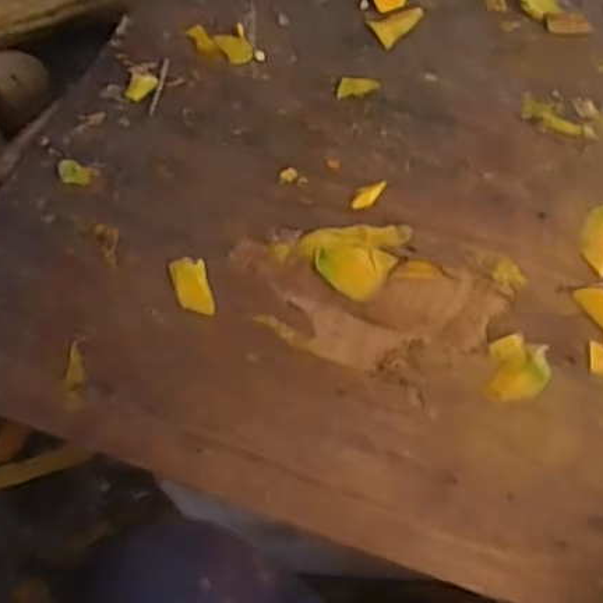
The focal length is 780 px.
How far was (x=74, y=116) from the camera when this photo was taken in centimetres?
61.7

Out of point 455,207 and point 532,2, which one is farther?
point 532,2

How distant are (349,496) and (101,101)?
1.200 ft

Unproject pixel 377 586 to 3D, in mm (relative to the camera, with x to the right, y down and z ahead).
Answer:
(73, 275, 736)

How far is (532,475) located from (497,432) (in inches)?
1.28

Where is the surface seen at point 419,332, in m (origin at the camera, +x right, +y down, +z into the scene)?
(0.075, 0.020, 0.495)

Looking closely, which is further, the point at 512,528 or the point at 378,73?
the point at 378,73

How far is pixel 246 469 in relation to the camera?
1.513 ft

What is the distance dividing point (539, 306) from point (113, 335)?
27.8 centimetres

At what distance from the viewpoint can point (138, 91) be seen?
627 millimetres

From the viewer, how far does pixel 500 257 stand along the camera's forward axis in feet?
1.68

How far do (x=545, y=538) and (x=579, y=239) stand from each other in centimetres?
20.3

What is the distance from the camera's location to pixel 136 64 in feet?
2.10

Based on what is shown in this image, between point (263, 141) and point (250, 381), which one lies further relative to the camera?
point (263, 141)

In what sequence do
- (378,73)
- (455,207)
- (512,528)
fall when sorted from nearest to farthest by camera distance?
(512,528) < (455,207) < (378,73)

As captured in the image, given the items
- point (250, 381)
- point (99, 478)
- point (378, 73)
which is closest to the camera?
point (250, 381)

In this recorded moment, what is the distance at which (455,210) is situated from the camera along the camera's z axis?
535 millimetres

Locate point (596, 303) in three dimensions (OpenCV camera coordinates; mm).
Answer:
(187, 1, 486)

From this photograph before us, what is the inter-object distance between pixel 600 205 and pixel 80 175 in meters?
0.37

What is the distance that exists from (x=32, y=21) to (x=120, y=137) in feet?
1.88

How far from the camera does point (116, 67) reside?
25.18 inches

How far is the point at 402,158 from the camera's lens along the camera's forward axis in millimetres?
565

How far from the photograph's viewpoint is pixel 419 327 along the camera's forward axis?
0.50m
